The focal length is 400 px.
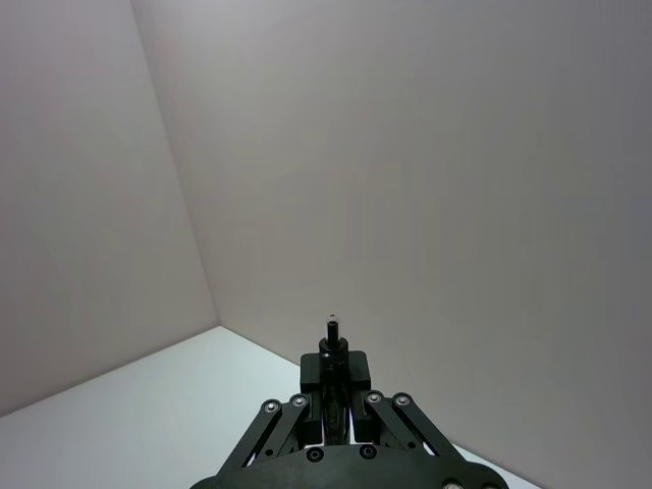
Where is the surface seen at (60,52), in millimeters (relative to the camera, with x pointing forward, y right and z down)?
(717, -474, -348)

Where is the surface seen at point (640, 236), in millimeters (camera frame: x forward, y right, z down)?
(266, 211, -5)

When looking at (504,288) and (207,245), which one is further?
(207,245)

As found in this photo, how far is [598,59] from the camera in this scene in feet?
0.843

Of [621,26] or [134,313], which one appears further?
[134,313]

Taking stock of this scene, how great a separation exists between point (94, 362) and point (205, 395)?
0.302m

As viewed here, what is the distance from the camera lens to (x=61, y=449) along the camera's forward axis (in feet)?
1.973

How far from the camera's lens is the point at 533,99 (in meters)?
0.295

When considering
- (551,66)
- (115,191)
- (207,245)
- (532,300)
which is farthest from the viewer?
(207,245)

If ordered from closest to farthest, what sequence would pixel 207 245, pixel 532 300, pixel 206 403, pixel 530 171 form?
pixel 530 171
pixel 532 300
pixel 206 403
pixel 207 245

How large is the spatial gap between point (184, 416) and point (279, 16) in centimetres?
58.3

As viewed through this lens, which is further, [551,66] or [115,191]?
[115,191]

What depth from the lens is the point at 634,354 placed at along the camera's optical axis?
28.9 cm

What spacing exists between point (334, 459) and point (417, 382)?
1.394 ft

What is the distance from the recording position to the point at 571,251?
0.304 meters

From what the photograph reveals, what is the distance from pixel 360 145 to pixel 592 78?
0.758ft

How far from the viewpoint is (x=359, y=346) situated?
1.850 ft

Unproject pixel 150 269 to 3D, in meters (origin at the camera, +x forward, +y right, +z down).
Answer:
(0.850, -0.369, 0.052)

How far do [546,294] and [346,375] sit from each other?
0.255 m

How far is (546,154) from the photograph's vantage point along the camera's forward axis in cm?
29.8

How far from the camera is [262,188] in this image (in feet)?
2.070

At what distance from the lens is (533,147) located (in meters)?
0.304

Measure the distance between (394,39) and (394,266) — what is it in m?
0.236
